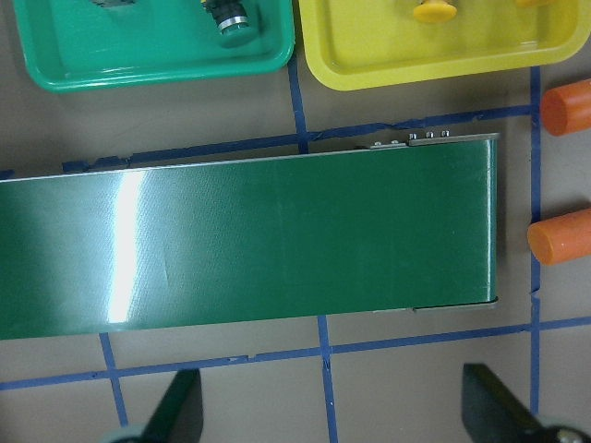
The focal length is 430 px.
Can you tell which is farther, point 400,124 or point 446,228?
point 400,124

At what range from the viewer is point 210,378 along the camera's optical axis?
49.2 centimetres

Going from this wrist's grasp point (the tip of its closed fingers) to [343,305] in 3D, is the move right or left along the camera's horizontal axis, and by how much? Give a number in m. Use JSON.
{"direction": "right", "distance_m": 0.031}

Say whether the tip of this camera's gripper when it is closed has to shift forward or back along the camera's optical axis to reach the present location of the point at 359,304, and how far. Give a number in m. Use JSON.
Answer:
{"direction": "forward", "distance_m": 0.235}

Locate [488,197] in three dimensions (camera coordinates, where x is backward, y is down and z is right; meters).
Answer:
(-0.375, -0.021, 0.166)

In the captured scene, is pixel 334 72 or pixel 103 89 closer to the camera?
pixel 334 72

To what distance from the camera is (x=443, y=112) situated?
1.406 feet

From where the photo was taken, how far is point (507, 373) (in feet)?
1.61

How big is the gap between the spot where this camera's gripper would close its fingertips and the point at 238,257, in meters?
0.24

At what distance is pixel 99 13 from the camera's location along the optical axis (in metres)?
0.41

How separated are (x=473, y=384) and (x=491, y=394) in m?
0.01

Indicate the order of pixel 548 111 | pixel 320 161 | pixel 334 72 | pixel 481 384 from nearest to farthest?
pixel 481 384, pixel 320 161, pixel 334 72, pixel 548 111

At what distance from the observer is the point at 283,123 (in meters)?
0.43

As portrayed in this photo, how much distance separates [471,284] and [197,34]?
34.8 cm

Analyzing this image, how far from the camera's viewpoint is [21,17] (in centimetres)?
38.4

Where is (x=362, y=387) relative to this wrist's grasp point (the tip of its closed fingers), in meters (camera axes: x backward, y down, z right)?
(-0.335, 0.133, 0.063)

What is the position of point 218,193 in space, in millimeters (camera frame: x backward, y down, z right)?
(-375, -25, -69)

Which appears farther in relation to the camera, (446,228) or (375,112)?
(375,112)

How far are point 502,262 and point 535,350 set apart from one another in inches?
4.53

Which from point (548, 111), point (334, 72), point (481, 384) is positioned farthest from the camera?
point (548, 111)

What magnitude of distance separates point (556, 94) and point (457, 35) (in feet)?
0.35

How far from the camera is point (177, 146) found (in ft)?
1.43

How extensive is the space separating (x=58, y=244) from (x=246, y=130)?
0.666 ft

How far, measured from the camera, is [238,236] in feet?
1.26

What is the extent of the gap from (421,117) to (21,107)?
399 mm

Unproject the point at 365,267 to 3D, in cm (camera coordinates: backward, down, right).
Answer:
(-38.9, 4.1, 6.1)

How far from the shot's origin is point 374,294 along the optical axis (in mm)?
394
